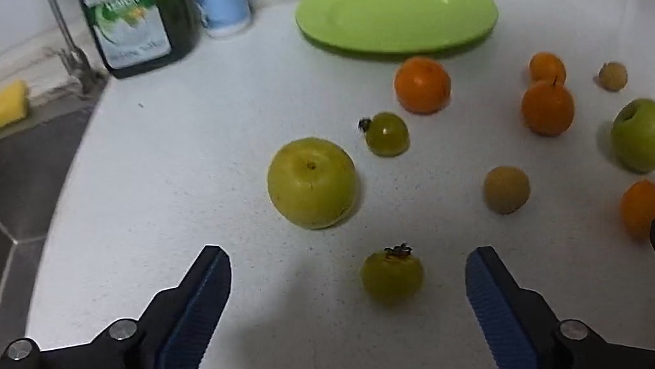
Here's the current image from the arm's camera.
[request] To describe the yellow-green apple compared to the small green tomato at pixel column 392, row 276 in real life, which word is accurate, bigger or smaller?
[reply] Bigger
[request] Would placing the yellow-green apple require more free space than placing the small green tomato at pixel column 392, row 276?
[reply] Yes
[request] Which is nearer to bumping into the top border of the picture: the small green tomato at pixel column 392, row 276 or the yellow-green apple?
[reply] The yellow-green apple
